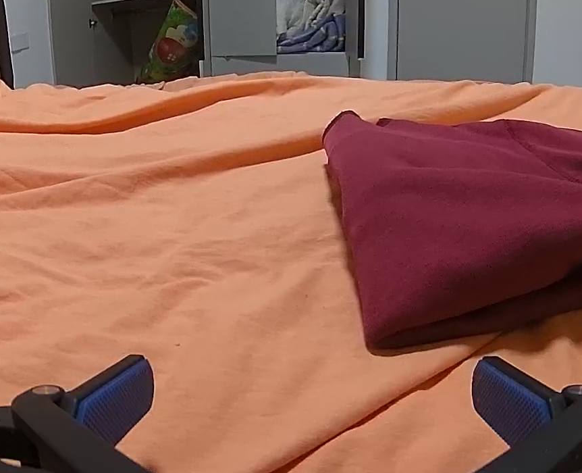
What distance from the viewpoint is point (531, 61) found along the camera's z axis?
266.0 centimetres

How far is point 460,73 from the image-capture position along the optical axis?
2749 mm

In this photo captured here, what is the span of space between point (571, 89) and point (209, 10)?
7.722 ft

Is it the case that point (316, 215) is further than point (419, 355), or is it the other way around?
point (316, 215)

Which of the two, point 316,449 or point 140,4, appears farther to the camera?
point 140,4

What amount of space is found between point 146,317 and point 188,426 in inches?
3.36

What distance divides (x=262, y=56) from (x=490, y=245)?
2.762 meters

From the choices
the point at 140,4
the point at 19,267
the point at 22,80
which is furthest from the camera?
the point at 140,4

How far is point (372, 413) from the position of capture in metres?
0.187

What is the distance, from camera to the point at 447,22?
103.68 inches

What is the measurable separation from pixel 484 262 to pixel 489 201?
4.6 centimetres

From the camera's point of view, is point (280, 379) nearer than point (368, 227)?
Yes

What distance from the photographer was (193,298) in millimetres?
265

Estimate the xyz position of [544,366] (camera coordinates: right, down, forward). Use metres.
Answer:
(0.112, 0.058, 0.200)

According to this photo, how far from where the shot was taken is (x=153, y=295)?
268 millimetres

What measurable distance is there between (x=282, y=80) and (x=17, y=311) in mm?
640

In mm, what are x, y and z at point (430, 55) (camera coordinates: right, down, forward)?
(798, -1051, 2720)

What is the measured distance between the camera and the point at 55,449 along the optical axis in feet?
0.250

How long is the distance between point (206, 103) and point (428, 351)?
1.926 ft

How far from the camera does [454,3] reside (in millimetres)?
2579

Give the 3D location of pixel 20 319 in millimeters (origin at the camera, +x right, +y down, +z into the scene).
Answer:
(-141, 42, 234)

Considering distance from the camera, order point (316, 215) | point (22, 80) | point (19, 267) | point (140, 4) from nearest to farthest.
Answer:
1. point (19, 267)
2. point (316, 215)
3. point (22, 80)
4. point (140, 4)

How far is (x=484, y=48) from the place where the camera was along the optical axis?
2.672 metres
